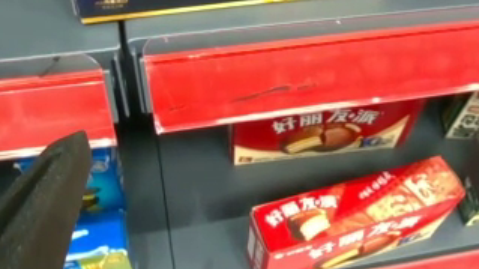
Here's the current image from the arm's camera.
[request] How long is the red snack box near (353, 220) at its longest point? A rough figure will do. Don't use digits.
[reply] twenty-five centimetres
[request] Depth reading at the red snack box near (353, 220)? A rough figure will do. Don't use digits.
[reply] fifty-two centimetres
